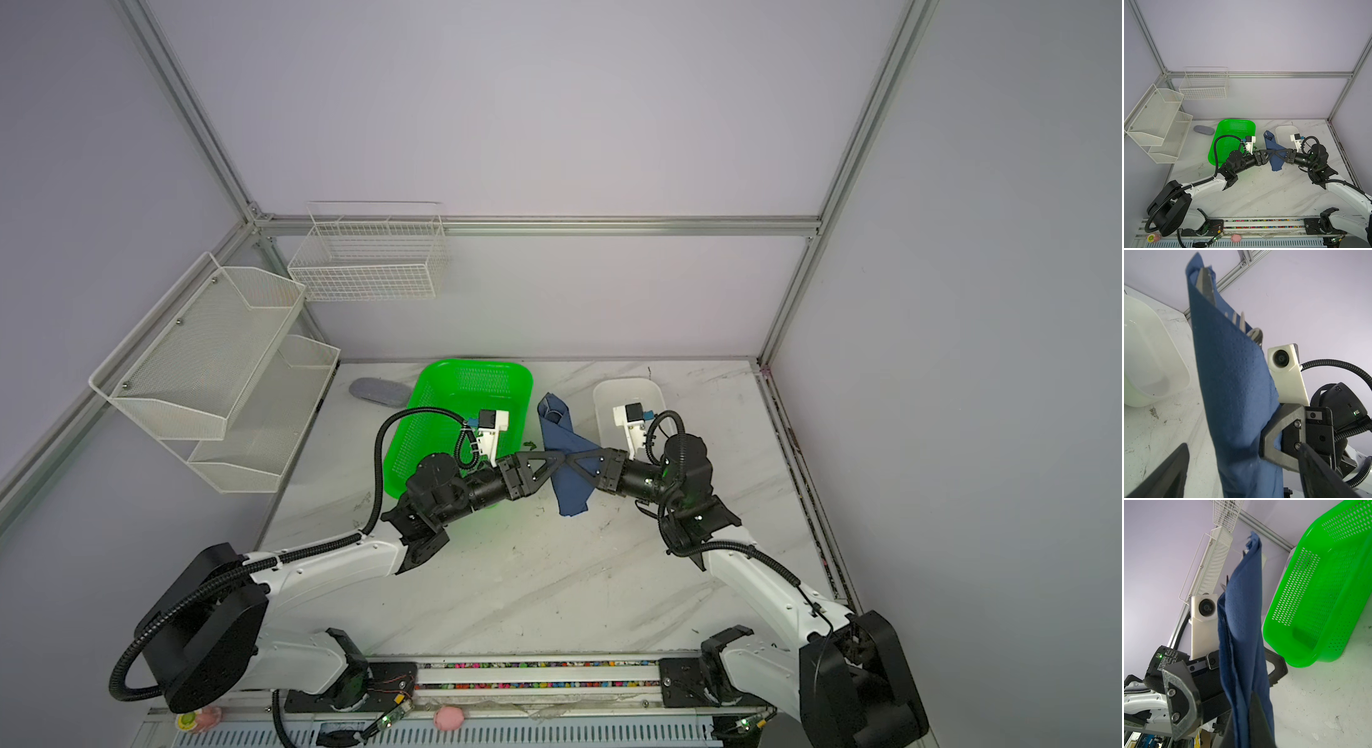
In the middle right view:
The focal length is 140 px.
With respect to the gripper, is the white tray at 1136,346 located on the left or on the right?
Left.
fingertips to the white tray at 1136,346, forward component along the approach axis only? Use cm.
29.5 centimetres.
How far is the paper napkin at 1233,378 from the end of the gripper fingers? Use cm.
5.4 centimetres.
